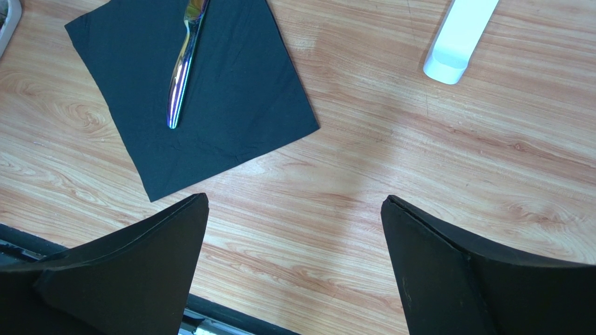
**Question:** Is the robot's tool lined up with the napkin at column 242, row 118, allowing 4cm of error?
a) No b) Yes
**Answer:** a

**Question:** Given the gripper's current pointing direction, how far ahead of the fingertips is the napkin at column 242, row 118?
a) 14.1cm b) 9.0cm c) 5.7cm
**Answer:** a

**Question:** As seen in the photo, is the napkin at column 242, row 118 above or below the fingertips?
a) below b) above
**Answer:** b

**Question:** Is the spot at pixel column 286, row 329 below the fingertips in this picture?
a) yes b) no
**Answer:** a

